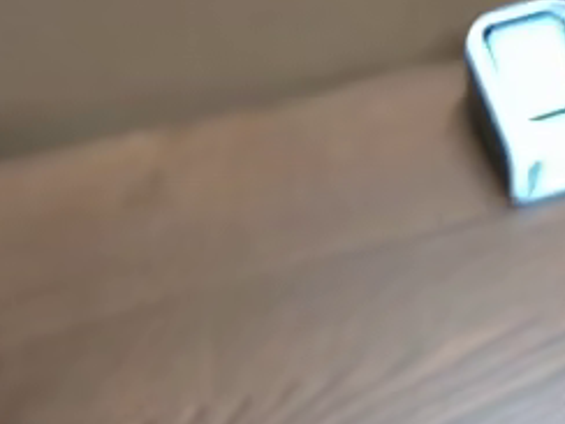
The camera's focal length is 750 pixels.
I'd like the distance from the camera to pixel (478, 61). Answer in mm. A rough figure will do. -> Approximately 526 mm
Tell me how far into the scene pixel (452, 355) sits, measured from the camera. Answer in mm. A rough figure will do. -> Approximately 488 mm
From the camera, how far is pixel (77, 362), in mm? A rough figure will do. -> Approximately 537 mm
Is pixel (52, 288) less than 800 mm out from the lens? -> Yep
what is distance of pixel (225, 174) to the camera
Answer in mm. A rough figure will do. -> Approximately 611 mm
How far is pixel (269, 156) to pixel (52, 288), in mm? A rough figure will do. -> Approximately 186 mm
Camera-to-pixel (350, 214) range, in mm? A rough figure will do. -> Approximately 568 mm
